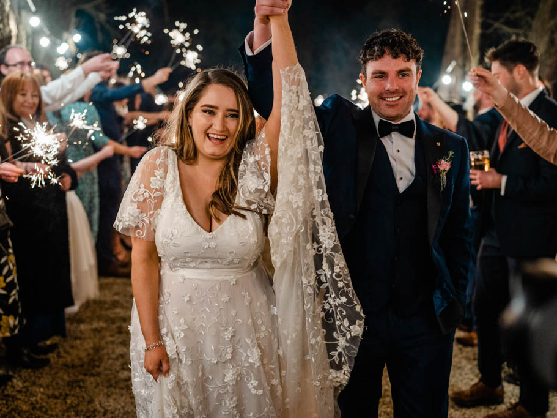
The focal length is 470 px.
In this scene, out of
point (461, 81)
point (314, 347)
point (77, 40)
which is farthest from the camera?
point (461, 81)

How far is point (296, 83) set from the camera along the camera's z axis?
160 centimetres

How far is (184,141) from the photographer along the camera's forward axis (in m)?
1.84

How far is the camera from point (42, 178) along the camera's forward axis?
2716mm

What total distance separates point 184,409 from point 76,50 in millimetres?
3427

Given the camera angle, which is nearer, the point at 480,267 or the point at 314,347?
the point at 314,347

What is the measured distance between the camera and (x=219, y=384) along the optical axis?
5.53 feet

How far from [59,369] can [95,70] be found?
2391mm

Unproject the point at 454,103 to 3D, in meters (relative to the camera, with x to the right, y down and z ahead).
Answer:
(1.61, -0.97, 4.26)

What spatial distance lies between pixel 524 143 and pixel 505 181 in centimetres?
23

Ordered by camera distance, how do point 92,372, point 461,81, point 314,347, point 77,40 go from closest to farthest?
1. point 314,347
2. point 92,372
3. point 77,40
4. point 461,81

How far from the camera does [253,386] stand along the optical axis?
1.67m

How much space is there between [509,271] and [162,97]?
3686 millimetres

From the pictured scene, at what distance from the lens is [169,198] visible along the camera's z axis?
171cm

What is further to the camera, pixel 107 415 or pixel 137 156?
pixel 137 156

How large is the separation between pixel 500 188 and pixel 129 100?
3.46m

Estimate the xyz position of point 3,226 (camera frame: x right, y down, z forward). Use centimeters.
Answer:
(-138, 9, 238)

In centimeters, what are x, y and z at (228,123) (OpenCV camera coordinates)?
(-19, -33, 179)

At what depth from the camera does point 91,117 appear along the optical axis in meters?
4.02

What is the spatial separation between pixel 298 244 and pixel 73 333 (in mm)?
2883

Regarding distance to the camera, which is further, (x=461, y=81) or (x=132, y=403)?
(x=461, y=81)

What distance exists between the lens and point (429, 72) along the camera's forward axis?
4927 millimetres

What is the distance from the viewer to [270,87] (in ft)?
5.58
